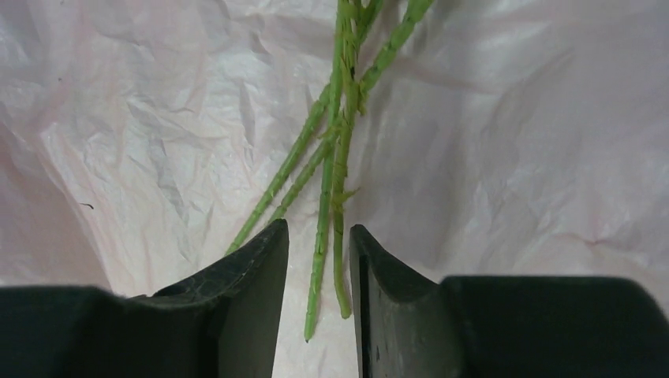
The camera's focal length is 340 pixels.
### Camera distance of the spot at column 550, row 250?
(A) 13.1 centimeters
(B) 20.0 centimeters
(A) 13.1 centimeters

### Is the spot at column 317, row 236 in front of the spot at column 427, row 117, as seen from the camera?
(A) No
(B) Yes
(A) No

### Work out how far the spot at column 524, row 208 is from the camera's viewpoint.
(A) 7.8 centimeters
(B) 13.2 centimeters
(B) 13.2 centimeters

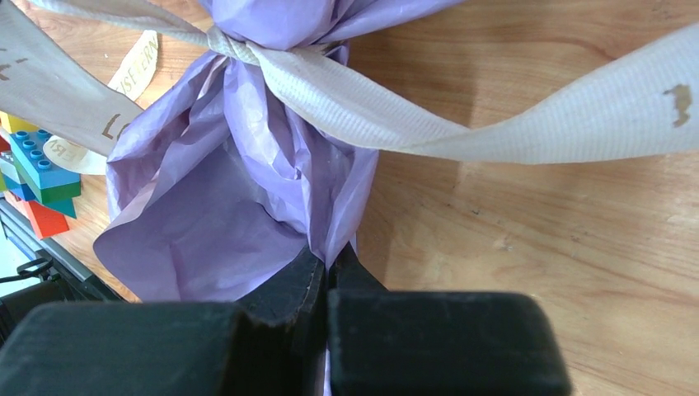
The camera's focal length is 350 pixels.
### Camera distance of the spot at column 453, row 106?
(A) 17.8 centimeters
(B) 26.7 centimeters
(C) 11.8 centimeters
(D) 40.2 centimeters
(C) 11.8 centimeters

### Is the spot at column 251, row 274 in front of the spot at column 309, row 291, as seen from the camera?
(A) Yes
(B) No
(B) No

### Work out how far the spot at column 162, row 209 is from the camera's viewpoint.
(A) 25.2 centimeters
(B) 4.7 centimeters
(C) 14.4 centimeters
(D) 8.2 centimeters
(C) 14.4 centimeters

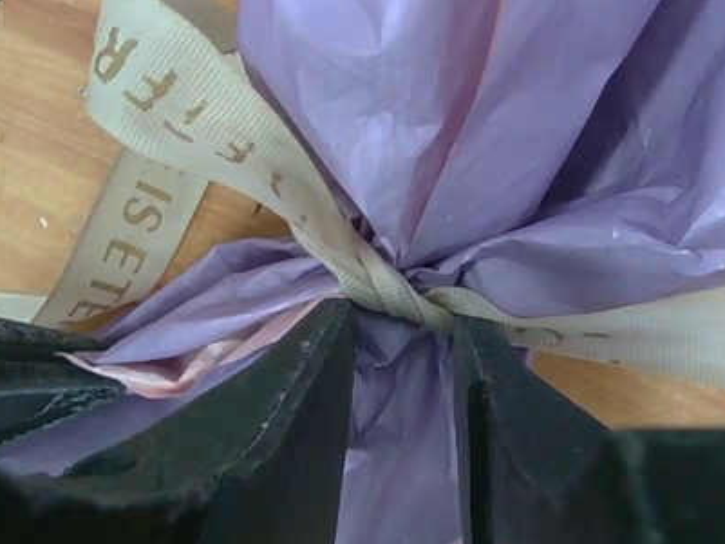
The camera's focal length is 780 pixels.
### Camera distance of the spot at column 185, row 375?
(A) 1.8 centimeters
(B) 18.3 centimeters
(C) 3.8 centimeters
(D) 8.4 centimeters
(B) 18.3 centimeters

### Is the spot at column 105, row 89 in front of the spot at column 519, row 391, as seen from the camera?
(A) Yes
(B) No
(B) No

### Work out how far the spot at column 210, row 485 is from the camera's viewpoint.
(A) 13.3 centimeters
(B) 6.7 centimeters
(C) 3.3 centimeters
(B) 6.7 centimeters

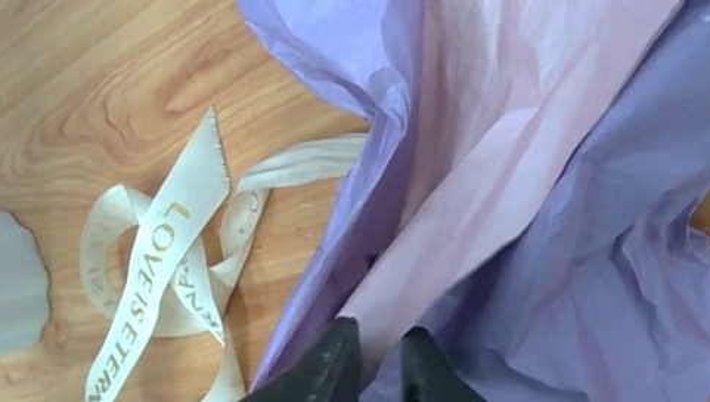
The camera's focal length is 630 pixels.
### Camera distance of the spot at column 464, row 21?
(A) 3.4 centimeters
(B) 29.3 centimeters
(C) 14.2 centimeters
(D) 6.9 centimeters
(C) 14.2 centimeters

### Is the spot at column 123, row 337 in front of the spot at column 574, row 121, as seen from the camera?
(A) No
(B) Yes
(A) No

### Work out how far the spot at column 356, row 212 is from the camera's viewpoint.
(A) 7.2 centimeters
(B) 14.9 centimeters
(B) 14.9 centimeters

